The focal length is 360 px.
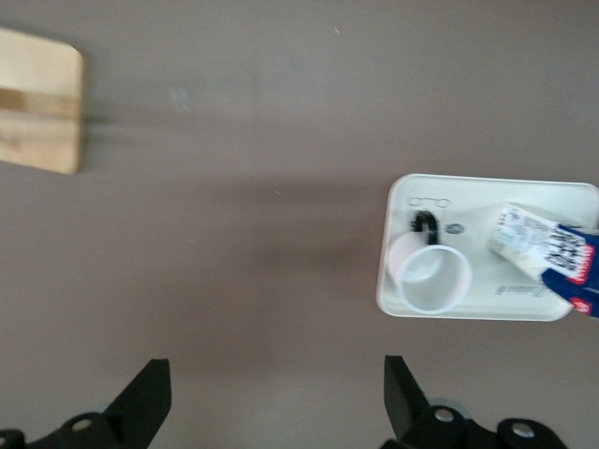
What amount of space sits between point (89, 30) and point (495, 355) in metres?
0.754

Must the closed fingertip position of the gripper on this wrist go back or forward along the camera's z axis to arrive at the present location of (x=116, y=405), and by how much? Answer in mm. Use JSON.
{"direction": "back", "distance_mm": 48}

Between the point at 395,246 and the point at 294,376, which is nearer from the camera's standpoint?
the point at 395,246

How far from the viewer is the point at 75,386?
58.9 centimetres

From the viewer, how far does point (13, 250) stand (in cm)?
52.2

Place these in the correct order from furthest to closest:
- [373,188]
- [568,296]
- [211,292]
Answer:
[211,292] → [373,188] → [568,296]

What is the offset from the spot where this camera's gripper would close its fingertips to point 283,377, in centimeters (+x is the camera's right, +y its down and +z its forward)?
(-2.1, 18.2, 42.9)

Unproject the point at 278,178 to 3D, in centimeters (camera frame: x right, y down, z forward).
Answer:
(-3.3, -7.0, 50.3)

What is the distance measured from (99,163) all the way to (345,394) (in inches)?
20.45

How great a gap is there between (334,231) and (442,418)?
0.428 meters

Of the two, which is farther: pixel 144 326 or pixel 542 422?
pixel 542 422

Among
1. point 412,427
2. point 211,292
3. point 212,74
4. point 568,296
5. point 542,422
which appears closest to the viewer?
point 412,427

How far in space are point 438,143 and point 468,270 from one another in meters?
0.177

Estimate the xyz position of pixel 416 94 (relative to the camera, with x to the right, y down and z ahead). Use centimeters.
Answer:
(15.1, -17.7, 47.7)

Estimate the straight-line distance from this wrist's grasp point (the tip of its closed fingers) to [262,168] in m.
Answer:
0.367

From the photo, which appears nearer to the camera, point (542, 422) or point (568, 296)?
point (568, 296)

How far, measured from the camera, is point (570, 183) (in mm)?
510

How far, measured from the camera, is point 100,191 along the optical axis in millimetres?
502

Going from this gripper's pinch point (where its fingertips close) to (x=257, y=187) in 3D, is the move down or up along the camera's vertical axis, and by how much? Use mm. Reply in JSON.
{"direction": "up", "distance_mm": 119}

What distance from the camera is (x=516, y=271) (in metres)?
0.551

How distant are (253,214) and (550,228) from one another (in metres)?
0.380

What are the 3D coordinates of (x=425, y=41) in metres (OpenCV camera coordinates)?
(0.157, -0.239, 0.459)

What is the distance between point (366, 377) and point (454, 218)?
29.4 cm

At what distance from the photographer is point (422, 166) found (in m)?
0.504

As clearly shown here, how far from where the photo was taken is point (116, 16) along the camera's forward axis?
0.443 metres

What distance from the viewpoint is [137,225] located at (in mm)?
517

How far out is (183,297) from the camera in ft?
1.802
